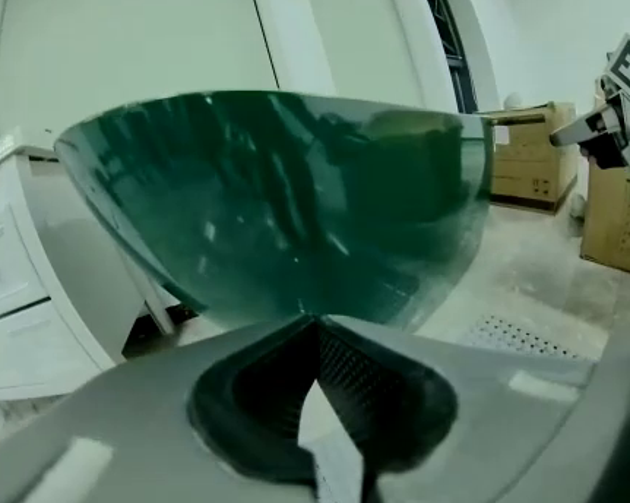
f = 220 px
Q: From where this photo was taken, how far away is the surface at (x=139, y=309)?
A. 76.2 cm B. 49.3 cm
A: A. 76.2 cm
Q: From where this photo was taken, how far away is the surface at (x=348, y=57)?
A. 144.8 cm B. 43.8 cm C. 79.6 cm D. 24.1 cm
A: C. 79.6 cm
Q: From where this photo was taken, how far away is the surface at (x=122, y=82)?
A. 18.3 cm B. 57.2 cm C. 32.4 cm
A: B. 57.2 cm
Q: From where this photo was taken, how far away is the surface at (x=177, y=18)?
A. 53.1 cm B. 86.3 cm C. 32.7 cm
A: A. 53.1 cm
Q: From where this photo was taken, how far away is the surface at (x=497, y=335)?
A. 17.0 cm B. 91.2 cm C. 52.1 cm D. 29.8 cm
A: C. 52.1 cm
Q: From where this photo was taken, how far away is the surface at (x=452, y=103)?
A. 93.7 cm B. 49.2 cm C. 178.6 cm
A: A. 93.7 cm
